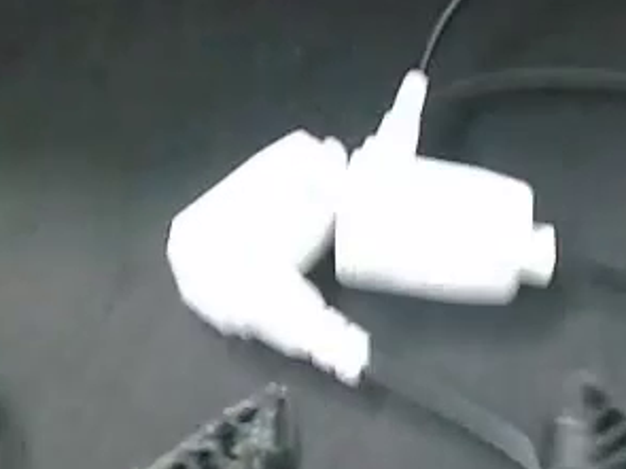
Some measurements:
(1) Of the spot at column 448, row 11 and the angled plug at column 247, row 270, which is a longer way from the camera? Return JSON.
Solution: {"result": "spot at column 448, row 11"}
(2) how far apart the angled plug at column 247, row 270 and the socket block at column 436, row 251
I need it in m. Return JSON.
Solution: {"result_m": 0.049}
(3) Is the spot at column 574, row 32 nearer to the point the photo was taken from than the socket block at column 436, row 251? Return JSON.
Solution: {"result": false}
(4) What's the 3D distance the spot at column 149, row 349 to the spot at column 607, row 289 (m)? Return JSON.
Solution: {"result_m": 0.125}
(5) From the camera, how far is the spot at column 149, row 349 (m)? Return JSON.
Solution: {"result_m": 0.265}
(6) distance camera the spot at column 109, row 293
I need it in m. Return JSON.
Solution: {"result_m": 0.277}
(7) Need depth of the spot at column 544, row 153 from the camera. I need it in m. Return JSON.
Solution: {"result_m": 0.283}
